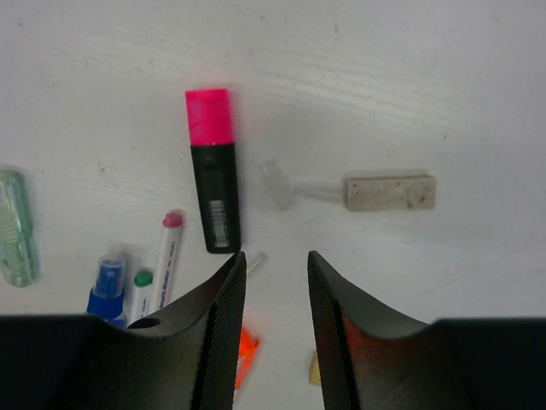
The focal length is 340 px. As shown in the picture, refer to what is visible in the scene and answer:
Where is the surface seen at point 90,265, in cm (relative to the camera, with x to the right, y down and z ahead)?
(-13.9, 4.0, 24.4)

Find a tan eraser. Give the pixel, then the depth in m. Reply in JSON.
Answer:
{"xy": [390, 192], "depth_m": 0.206}

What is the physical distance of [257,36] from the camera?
196 mm

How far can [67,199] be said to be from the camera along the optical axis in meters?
0.231

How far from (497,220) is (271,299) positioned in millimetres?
162

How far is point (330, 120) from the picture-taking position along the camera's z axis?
0.207 metres

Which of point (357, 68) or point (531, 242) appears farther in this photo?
point (531, 242)

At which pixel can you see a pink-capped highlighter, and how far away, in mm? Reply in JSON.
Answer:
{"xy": [212, 171], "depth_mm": 204}

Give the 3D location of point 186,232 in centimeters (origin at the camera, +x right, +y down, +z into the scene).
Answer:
(-6.5, 1.6, 23.3)

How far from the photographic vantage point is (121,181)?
22.5 cm

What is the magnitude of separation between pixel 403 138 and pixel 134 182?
0.178m

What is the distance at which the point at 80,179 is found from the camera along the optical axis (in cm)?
22.7

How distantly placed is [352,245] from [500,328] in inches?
7.77

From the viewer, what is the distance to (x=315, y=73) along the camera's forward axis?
0.655 feet

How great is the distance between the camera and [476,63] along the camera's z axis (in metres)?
0.193

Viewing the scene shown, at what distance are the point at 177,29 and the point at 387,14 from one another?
12.3 cm

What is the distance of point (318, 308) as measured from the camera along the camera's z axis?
0.104 m

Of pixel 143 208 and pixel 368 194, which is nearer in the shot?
pixel 368 194

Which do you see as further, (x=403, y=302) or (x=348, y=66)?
(x=403, y=302)
